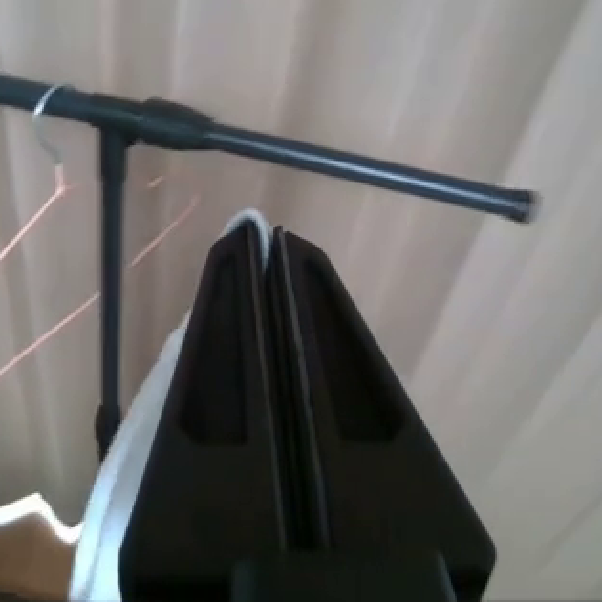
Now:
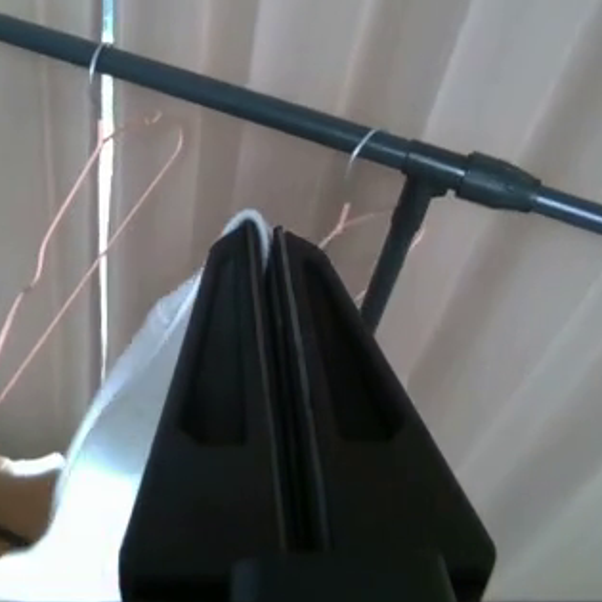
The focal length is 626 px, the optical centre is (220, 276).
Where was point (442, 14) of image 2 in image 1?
out of view
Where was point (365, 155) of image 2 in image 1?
[51, 112]
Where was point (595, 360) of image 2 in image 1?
[379, 293]
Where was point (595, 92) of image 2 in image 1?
[321, 41]
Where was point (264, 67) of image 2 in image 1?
[13, 46]
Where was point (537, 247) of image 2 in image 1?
[306, 194]
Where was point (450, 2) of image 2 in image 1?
out of view
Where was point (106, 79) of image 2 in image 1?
out of view
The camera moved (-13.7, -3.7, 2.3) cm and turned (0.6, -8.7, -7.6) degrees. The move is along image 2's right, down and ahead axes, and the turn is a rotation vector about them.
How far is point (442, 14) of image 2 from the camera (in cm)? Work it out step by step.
Same point in image 1: out of view, so can't triangulate
Estimated depth: about 60.2 cm
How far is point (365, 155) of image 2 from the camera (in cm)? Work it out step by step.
Same point in image 1: (51, 112)
Lens distortion: small
With the camera's turn undone = (51, 112) rotated by (-0.6, 8.7, 7.6) degrees = (172, 109)
Disparity in x = 172 - 365 = -193 px
Pixels from centre = 172 - 220 = -48 px
Depth = (focal length * move right - pixels from centre * move ahead) / disparity = (626 * (-13.7) - (-48) * 2.3) / (-193) = (-8576.2 - (-110.4)) / (-193) = -8465.8 / (-193) = 43.9 cm
